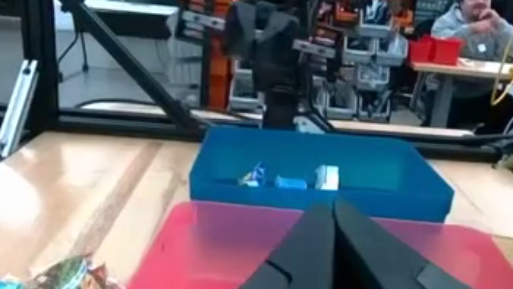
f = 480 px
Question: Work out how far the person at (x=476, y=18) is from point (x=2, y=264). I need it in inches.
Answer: The distance is about 96.3 inches.

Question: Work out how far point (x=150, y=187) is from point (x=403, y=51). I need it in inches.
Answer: The distance is about 70.1 inches.

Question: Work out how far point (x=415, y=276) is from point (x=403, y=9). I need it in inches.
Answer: The distance is about 87.5 inches.

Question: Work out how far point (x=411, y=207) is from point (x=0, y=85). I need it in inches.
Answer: The distance is about 124.9 inches.

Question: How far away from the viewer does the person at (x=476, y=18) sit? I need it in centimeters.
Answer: I'd say 232.4 centimeters.

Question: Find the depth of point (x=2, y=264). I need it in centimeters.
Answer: It's roughly 40.4 centimeters from the lens.

